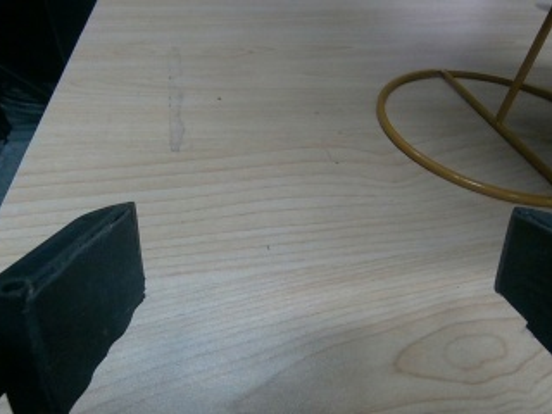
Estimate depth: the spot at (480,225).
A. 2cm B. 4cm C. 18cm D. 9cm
C. 18cm
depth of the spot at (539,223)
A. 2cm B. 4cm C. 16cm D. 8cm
D. 8cm
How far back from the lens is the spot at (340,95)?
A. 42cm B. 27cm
B. 27cm
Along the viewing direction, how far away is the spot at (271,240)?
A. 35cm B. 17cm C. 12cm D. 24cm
B. 17cm
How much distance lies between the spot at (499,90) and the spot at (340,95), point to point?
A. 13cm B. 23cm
A. 13cm
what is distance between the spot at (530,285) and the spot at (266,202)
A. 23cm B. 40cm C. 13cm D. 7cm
C. 13cm
